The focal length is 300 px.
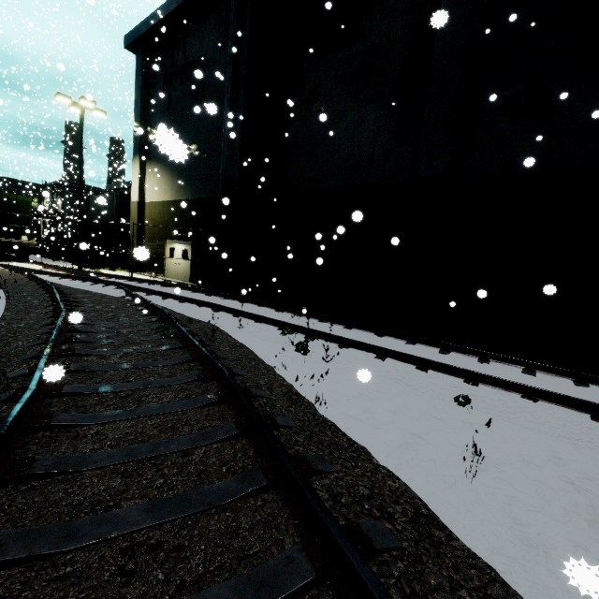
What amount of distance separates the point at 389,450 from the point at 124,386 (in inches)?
134

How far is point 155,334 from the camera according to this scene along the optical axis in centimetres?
645

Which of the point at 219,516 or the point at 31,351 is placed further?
the point at 31,351

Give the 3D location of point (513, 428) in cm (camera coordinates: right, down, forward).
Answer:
(296, 178, 414)

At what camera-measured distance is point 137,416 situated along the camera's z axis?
3271 mm

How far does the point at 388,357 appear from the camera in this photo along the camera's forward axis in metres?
6.36

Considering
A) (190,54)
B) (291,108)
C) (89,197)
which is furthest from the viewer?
(89,197)

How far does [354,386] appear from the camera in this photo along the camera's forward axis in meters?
5.02

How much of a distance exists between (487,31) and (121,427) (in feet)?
35.4

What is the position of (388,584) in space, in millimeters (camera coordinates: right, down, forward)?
(532, 1696, 1782)

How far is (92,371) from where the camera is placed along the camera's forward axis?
14.0 feet

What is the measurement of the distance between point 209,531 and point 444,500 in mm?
2011

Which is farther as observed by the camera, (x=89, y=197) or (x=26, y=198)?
(x=89, y=197)

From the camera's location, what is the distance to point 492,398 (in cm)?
485

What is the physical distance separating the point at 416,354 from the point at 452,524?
16.3 ft

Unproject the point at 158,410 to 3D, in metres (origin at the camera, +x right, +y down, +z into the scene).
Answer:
(-1.62, 1.27, 3.44)

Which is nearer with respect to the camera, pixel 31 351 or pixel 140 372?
pixel 140 372

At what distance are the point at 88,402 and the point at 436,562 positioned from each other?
3710 millimetres

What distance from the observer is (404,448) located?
3371mm

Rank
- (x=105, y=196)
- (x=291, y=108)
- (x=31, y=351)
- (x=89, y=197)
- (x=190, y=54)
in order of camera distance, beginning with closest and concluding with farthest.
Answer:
(x=31, y=351), (x=291, y=108), (x=190, y=54), (x=105, y=196), (x=89, y=197)

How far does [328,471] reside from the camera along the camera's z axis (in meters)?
2.69

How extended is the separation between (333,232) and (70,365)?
981 cm

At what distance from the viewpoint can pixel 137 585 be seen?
1.66 metres
